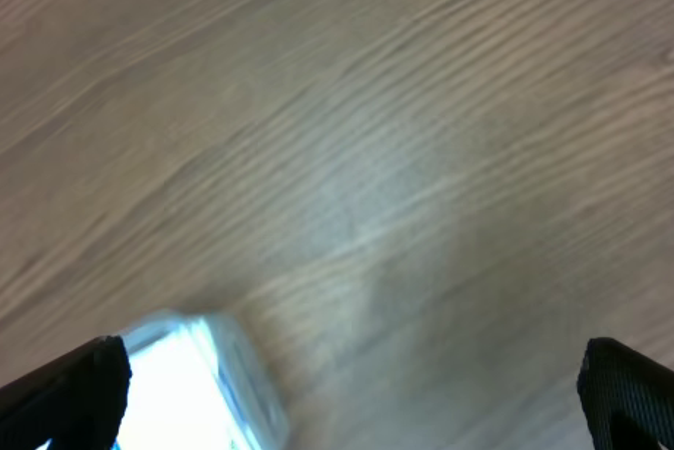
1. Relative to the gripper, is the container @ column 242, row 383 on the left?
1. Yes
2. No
1.
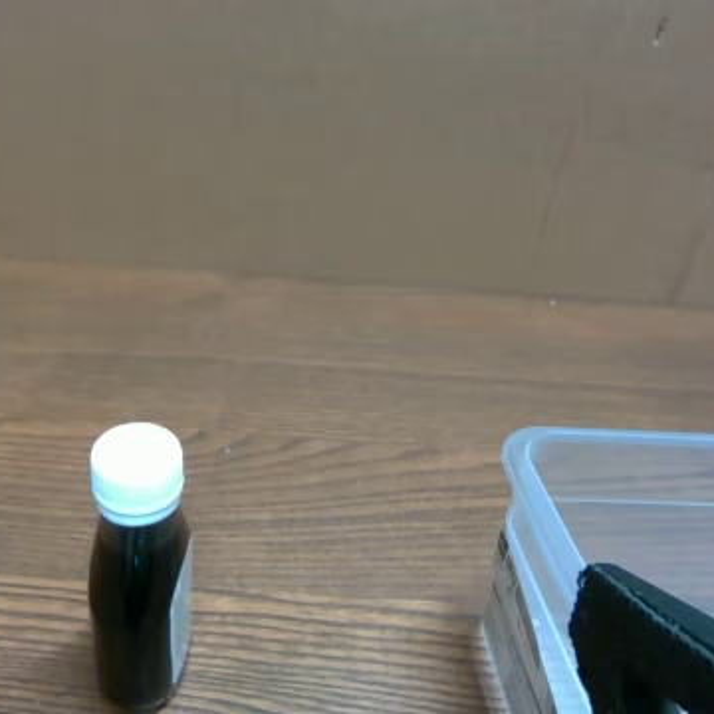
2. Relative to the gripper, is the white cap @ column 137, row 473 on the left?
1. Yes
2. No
1.
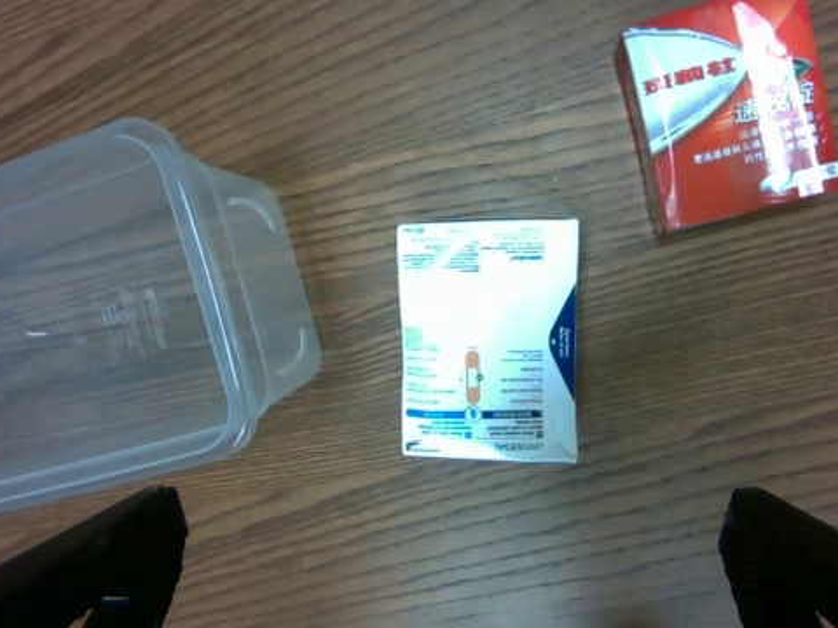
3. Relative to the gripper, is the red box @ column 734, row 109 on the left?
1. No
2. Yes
1.
